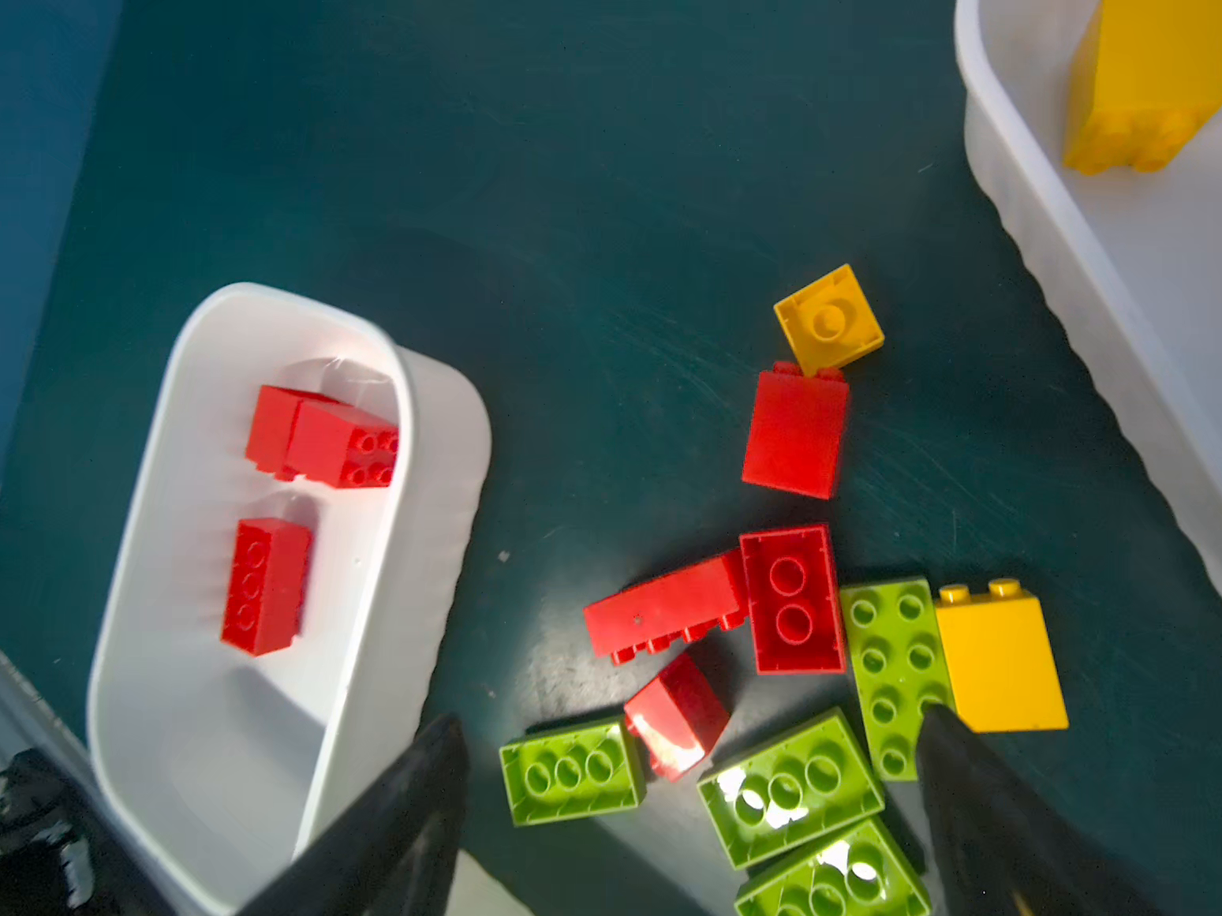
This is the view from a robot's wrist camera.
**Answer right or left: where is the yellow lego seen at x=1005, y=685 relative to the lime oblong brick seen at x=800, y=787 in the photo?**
right

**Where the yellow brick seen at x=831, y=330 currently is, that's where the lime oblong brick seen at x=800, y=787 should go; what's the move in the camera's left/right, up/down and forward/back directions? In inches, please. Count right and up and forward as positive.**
(+0.5, +6.3, +0.3)

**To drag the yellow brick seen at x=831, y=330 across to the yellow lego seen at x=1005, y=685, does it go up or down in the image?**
down

